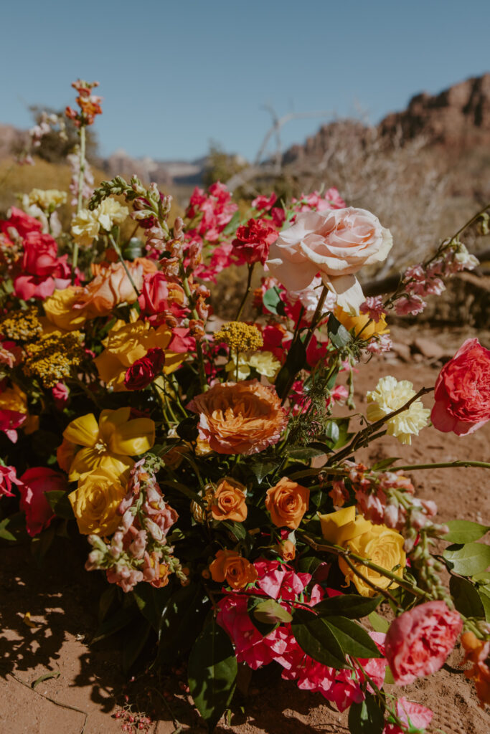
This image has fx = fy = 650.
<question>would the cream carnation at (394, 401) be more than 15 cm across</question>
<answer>no</answer>
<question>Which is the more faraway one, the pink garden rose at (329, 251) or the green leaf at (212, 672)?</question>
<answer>the green leaf</answer>
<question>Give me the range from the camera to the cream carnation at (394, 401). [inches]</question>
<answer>about 23.6 in</answer>
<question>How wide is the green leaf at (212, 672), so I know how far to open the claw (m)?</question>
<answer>about 0.043 m</answer>
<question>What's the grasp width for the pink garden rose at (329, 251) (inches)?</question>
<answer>about 3.8 in</answer>
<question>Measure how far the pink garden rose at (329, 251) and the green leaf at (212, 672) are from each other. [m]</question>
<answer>about 0.383 m</answer>
